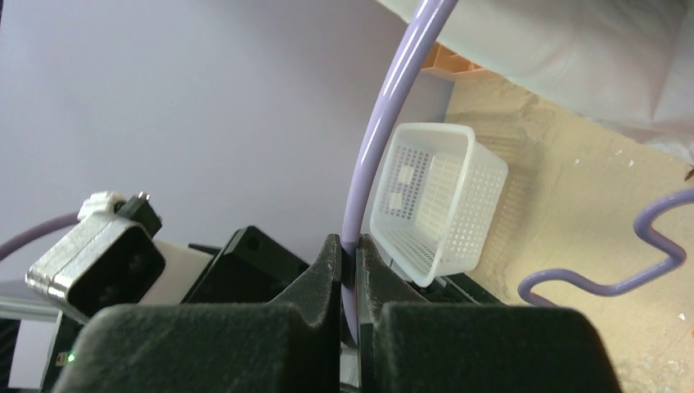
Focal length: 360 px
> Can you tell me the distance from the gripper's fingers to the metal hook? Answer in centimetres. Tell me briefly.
From the fingertips, the distance to the metal hook comes to 36.1 centimetres.
